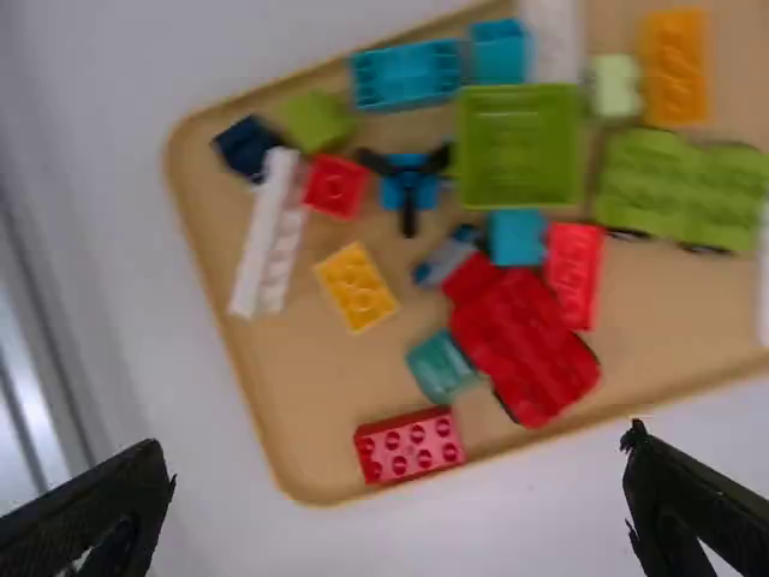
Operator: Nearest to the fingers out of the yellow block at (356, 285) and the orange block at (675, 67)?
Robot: yellow block
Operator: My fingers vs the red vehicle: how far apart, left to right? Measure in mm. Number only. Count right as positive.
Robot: 76
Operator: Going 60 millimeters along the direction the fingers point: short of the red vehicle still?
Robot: Yes
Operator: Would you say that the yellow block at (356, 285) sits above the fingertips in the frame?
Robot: Yes
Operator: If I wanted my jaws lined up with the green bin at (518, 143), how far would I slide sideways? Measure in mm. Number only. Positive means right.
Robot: 69
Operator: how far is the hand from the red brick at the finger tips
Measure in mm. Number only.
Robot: 202
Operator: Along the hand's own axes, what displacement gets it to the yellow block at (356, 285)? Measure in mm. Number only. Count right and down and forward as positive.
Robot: [-23, 46, 182]
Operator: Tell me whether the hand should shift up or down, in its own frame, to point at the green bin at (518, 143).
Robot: up
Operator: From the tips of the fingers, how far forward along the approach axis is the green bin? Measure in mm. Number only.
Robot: 205
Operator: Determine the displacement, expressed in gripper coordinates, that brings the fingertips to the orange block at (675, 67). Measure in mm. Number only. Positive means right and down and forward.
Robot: [158, -71, 221]
